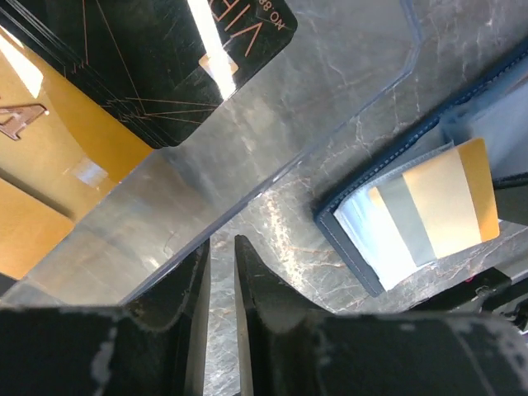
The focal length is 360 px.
Q1. how much further does the gripper need to advance to be level with the card holder at 523,55
a) 3 in
b) 5 in
A1. a

Q2. Left/right offset of the card holder at 523,55 with respect to the end effector?
a) right 5 in
b) left 5 in
A2. a

Q3. I need to know whether the dark glossy card at 137,49 is less than 1.9 in from the hand's fingertips.
a) Yes
b) No
A3. b

